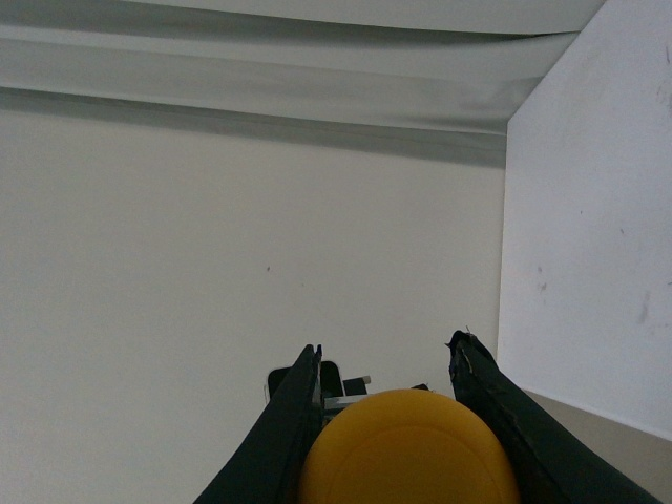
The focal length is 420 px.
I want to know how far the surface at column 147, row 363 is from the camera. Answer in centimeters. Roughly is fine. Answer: Approximately 74 centimetres.
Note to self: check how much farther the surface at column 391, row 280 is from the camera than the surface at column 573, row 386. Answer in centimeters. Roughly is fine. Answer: The surface at column 391, row 280 is 27 centimetres farther back.
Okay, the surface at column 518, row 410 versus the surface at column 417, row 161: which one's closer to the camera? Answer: The surface at column 518, row 410, by the look of it.
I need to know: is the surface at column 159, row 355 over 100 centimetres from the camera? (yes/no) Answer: no
